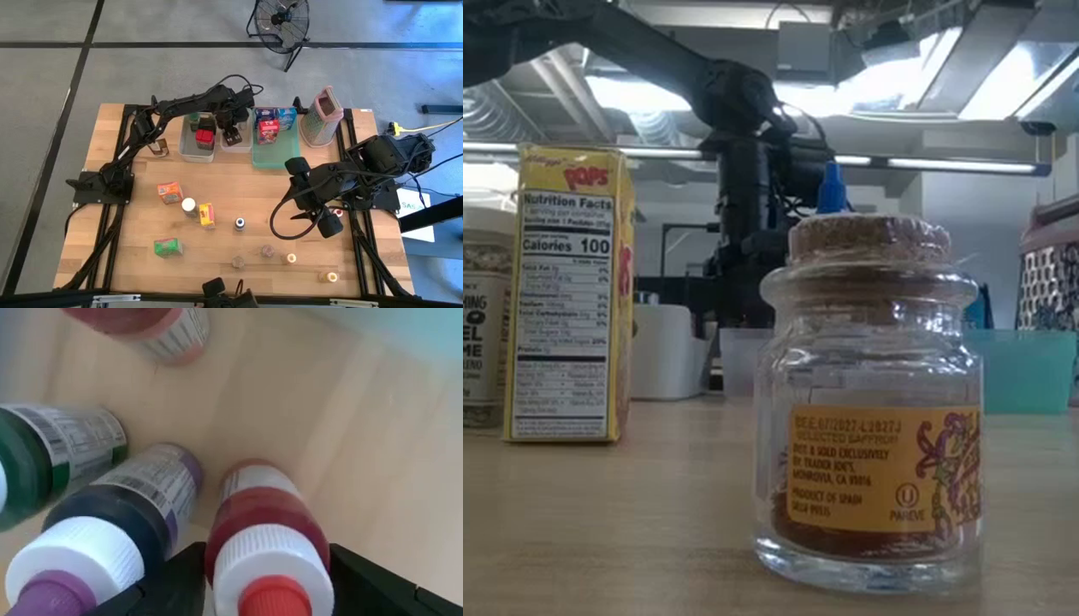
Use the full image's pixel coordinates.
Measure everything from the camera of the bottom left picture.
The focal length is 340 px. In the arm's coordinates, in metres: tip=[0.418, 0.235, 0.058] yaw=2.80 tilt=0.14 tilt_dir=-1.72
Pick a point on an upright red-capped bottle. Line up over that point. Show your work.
Upright red-capped bottle: at (267, 552)
Where the gripper would land: (263, 557)
Error right in the image ~ -0.003 m
Error up in the image ~ 0.016 m
Image right, in the arm's axes = (cos(yaw), sin(yaw)) = (cos(2.80), sin(2.80)) = (-0.942, 0.335)
Image up, in the arm's axes = (-sin(yaw), cos(yaw)) = (-0.335, -0.942)
Move = error right * image right + error up * image up = -0.003 * (-0.942, 0.335) + 0.016 * (-0.335, -0.942) = (-0.003, -0.016) m
Goal = tip + move = (0.418, 0.235) + (-0.003, -0.016) = (0.415, 0.219) m
Length of the move = sqrt((-0.003)**2 + (-0.016)**2) = 0.016 m
Lined up already (within 0.02 m)? 0.016 < 0.02, so yes
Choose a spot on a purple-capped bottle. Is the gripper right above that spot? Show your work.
Purple-capped bottle: at (110, 533)
Where the gripper would land: (263, 557)
Error right in the image ~ -0.037 m
Error up in the image ~ 0.018 m
Image right, in the arm's axes = (cos(yaw), sin(yaw)) = (cos(2.80), sin(2.80)) = (-0.942, 0.335)
Image up, in the arm's axes = (-sin(yaw), cos(yaw)) = (-0.335, -0.942)
Move = error right * image right + error up * image up = -0.037 * (-0.942, 0.335) + 0.018 * (-0.335, -0.942) = (0.029, -0.029) m
Goal = tip + move = (0.418, 0.235) + (0.029, -0.029) = (0.447, 0.206) m
Length of the move = sqrt(0.029**2 + (-0.029)**2) = 0.041 m
Lined up (within 0.02 m)? 0.041 >= 0.02, so no
